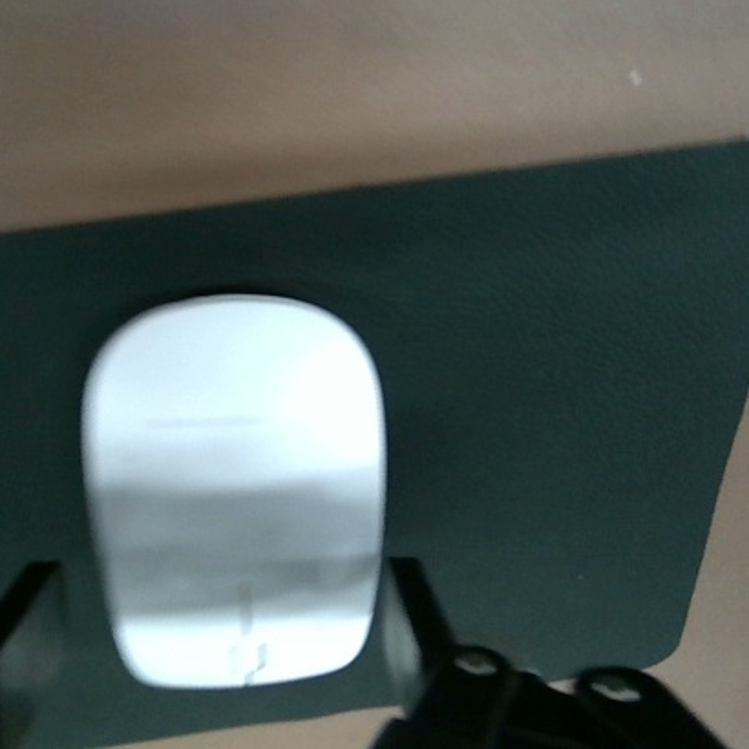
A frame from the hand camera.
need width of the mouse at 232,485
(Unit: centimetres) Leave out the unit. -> 6.4
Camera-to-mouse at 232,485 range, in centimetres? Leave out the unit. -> 14.8
